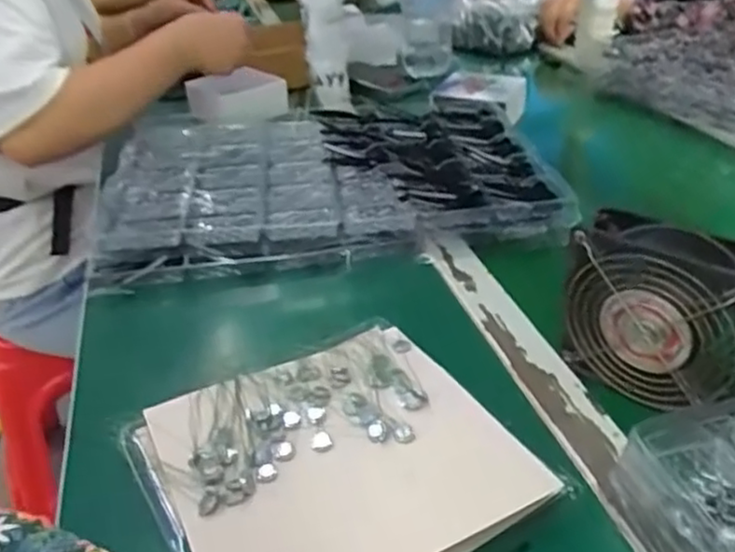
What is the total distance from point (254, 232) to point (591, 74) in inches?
28.35

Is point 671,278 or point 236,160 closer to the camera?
point 671,278

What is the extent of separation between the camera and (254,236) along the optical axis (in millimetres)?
620

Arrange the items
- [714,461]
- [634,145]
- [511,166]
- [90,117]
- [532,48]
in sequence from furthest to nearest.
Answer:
[532,48] → [634,145] → [90,117] → [511,166] → [714,461]

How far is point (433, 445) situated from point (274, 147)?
48.8cm

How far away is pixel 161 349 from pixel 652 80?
0.840 meters

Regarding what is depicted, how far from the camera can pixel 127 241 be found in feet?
2.042

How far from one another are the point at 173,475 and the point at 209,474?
0.024 metres

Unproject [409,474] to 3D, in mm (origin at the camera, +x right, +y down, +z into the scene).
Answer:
(24, 111, 388)

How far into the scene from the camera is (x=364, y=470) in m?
0.395

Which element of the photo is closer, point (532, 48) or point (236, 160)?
point (236, 160)

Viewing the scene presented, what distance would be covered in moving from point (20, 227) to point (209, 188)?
0.438 metres

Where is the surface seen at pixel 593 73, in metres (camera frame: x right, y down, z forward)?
(0.359, -0.322, 1.100)

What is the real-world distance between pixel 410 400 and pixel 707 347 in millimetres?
184

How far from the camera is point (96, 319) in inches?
23.45

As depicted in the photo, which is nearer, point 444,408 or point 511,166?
point 444,408

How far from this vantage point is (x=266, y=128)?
0.861 metres

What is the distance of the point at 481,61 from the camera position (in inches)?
52.41

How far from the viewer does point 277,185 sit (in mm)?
728

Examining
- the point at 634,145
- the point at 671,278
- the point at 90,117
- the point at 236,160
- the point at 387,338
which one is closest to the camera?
the point at 671,278

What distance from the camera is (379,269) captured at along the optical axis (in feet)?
2.060

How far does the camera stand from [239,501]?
1.283 ft

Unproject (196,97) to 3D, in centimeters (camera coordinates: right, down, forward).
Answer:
(-24.2, -25.2, 97.7)
